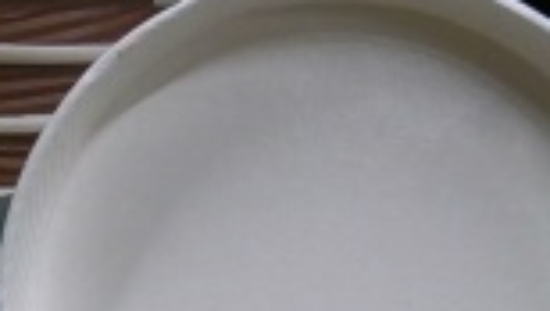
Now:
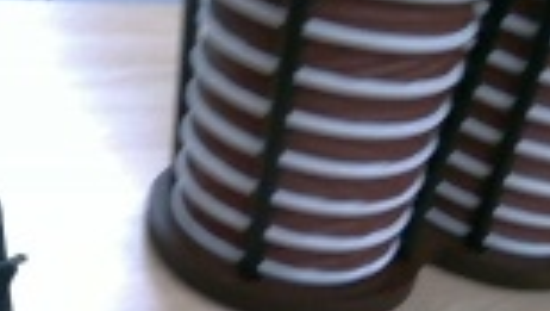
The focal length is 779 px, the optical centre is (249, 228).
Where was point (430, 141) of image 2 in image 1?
out of view
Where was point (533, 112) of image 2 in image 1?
out of view
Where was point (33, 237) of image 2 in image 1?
out of view
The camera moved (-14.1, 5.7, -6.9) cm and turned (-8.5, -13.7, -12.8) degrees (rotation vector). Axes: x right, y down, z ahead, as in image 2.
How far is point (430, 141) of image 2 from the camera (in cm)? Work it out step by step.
In image 1: out of view, so can't triangulate
Estimated depth ≈ 26.3 cm
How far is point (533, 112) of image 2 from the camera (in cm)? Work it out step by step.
In image 1: out of view, so can't triangulate
Estimated depth ≈ 28.2 cm
